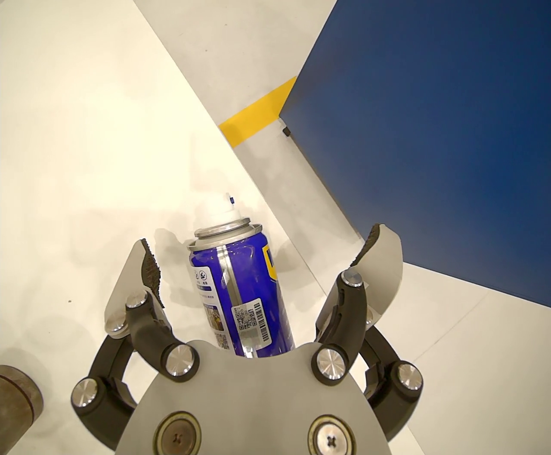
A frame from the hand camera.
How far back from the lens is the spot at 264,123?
33.2 inches
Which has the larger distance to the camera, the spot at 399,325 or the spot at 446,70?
the spot at 399,325
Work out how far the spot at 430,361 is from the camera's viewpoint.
37.4 inches
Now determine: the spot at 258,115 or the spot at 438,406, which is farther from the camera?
the spot at 438,406
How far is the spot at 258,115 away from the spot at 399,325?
44.0 inches
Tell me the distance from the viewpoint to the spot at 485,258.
14.4 inches
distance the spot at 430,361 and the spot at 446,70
50.0 inches
